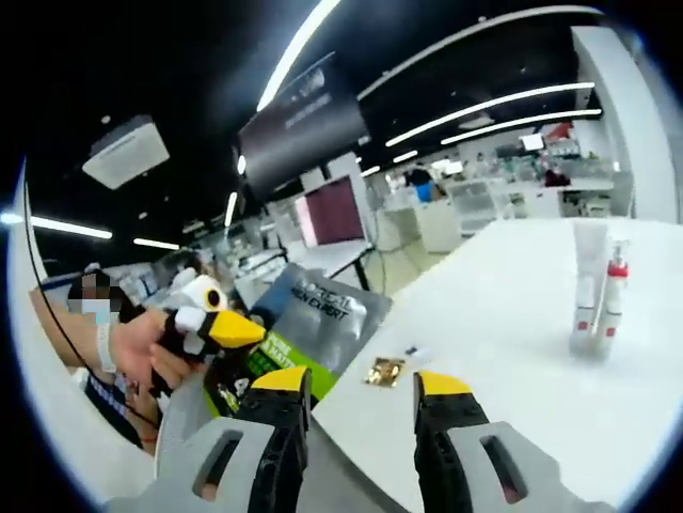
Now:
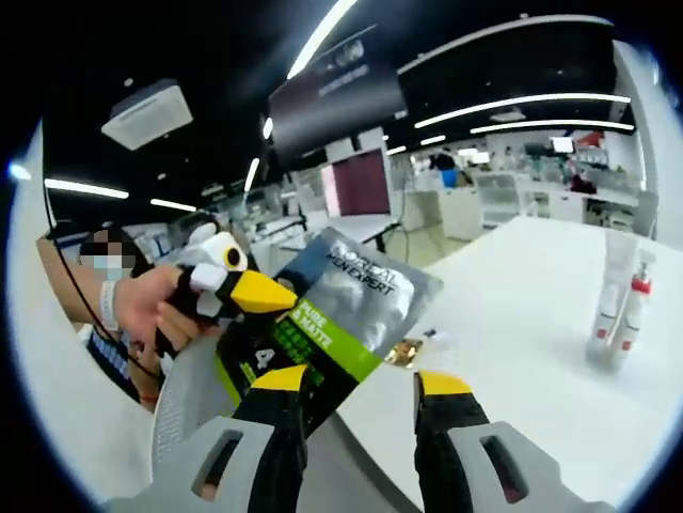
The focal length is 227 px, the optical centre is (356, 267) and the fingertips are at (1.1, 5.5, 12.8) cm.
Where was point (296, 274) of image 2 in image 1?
[264, 309]
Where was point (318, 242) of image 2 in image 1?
[283, 277]
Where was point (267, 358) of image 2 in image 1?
[243, 386]
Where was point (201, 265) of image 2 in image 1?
[183, 308]
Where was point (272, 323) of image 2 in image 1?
[246, 355]
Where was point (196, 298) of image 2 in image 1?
[182, 339]
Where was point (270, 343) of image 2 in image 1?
[245, 373]
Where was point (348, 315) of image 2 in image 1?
[309, 342]
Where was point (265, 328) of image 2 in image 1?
[240, 360]
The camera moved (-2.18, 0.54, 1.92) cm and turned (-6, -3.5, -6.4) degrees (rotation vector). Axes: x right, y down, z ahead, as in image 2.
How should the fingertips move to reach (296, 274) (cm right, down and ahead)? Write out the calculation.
Match in image 1: (264, 309)
Lens distortion: too large to triangulate
Depth: about 17.8 cm
Right of the camera = (x - centre x) * depth / focal length = (296 - 356) * 17.8 / 227 = -4.7 cm
Down from the camera = (y - centre y) * depth / focal length = (274 - 267) * 17.8 / 227 = 0.5 cm
From the fingertips = (right, down, depth) - fingertips = (-4.7, 0.5, 17.8) - (1.1, 5.5, 12.8) = (-5.8, -5.0, 5.0) cm
Is that point where the fingertips would close? no
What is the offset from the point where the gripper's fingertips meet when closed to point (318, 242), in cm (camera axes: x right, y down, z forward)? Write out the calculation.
Match in image 1: (283, 277)
Lens distortion: too large to triangulate
Depth: about 18.9 cm
Right of the camera = (x - centre x) * depth / focal length = (318 - 356) * 18.9 / 227 = -3.2 cm
Down from the camera = (y - centre y) * depth / focal length = (242 - 267) * 18.9 / 227 = -2.1 cm
From the fingertips = (right, down, depth) - fingertips = (-3.2, -2.1, 18.9) - (1.1, 5.5, 12.8) = (-4.3, -7.6, 6.1) cm
Is that point where the fingertips would close? no
